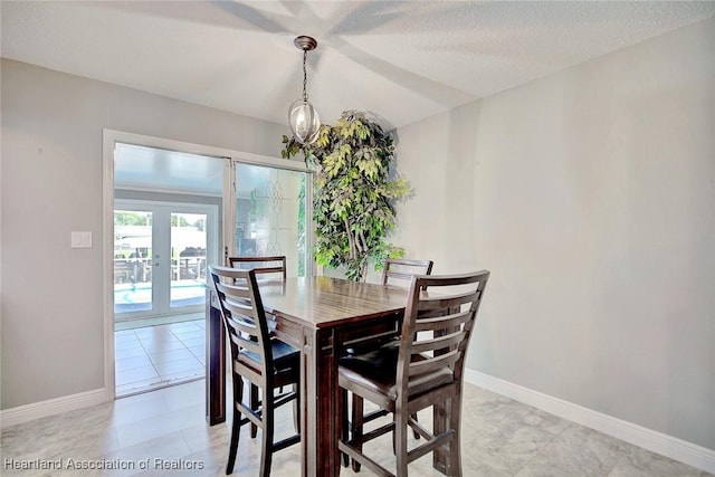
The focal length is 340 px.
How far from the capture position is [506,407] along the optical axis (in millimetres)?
2537

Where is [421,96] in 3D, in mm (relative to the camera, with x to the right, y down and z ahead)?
(547, -1208, 2926)

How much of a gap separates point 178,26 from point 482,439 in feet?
9.94

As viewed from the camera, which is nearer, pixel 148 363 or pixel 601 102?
pixel 601 102

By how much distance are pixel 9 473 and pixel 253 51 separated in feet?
8.89

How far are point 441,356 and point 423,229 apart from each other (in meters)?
2.11

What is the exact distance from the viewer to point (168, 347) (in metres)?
3.94

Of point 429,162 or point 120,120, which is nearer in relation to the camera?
point 120,120

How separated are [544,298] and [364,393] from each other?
1746 mm

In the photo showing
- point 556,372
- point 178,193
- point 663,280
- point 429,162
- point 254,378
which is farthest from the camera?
point 178,193

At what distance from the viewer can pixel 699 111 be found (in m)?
1.91

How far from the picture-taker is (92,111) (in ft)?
8.44

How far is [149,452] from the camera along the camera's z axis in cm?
195

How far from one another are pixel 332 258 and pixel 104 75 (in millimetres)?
2366

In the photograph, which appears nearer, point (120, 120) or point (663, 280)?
point (663, 280)

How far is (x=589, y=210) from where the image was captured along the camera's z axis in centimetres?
231

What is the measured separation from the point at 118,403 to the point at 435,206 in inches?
121

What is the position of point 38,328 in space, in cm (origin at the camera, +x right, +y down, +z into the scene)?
(-221, 63, 238)

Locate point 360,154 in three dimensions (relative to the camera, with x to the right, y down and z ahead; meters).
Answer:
(0.03, -0.79, 3.25)

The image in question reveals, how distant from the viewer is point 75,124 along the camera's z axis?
251 centimetres

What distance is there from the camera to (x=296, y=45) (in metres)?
2.12

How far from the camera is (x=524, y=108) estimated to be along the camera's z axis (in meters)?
2.66

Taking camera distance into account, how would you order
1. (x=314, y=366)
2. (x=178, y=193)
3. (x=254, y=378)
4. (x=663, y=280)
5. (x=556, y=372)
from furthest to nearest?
(x=178, y=193) → (x=556, y=372) → (x=663, y=280) → (x=254, y=378) → (x=314, y=366)
